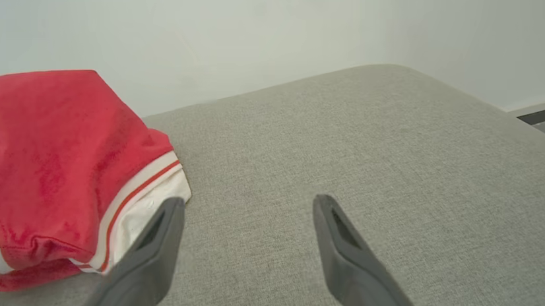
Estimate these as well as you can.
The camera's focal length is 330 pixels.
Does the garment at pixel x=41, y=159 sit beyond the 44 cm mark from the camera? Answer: No
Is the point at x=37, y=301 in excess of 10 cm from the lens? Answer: Yes
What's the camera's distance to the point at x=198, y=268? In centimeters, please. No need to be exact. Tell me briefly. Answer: Looking through the camera, the point at x=198, y=268 is about 22 cm away.
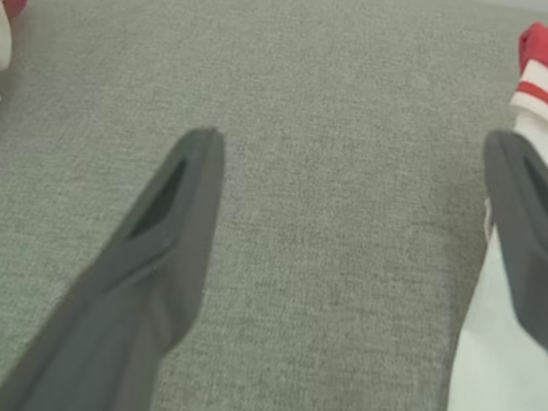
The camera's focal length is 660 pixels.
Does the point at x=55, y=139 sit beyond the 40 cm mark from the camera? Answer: No
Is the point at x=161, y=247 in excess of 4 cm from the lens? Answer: Yes
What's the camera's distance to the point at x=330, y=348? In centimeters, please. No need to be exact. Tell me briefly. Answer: Looking through the camera, the point at x=330, y=348 is about 21 cm away.
